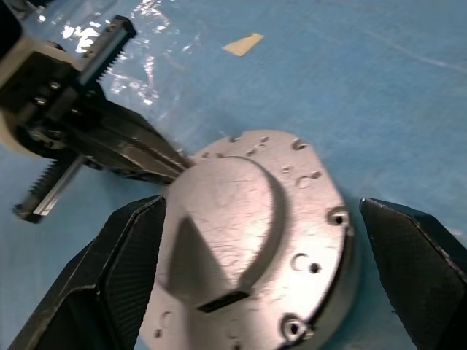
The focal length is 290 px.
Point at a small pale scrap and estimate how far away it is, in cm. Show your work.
Position in the image: (238, 47)
Edge pixels: (230, 52), (262, 37)
Size in pixels = sqrt((262 - 230)**2 + (52 - 37)**2) = 35 px
True size ~ 2.7 cm
Distance from the camera = focal length * true size / size in pixels = 290 * 2.7 / 35 = 22.4 cm
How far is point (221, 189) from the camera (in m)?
0.103
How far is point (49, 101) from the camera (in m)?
0.129
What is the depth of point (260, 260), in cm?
8.8
